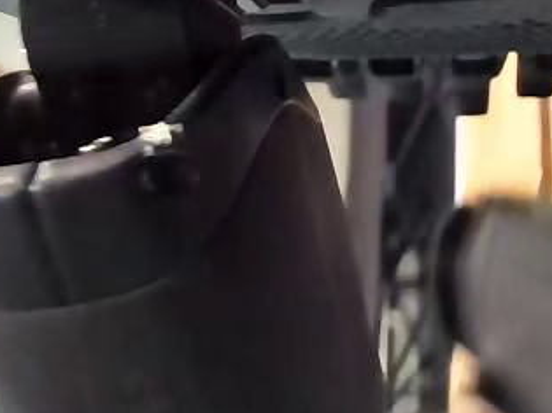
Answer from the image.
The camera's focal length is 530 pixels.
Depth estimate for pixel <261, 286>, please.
68 millimetres
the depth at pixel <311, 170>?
75 millimetres
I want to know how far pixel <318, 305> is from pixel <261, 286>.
12 millimetres
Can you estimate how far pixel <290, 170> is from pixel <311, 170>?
5 millimetres
